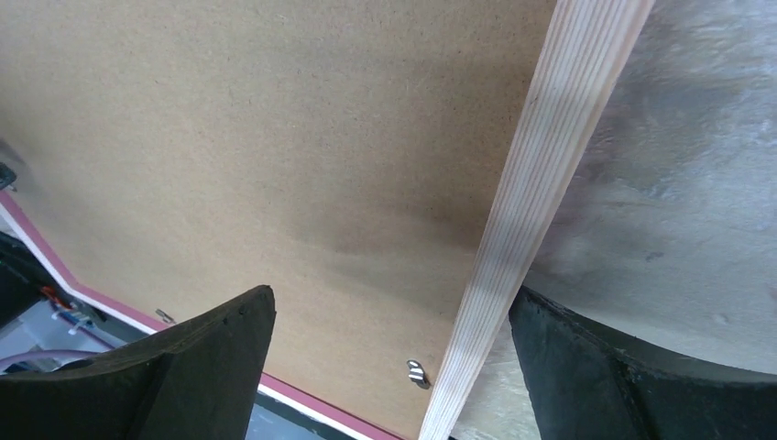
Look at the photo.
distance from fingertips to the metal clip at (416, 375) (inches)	3.2
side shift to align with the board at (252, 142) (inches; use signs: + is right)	-2.1
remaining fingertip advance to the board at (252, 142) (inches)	1.7
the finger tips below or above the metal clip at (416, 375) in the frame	above
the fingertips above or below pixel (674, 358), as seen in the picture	above
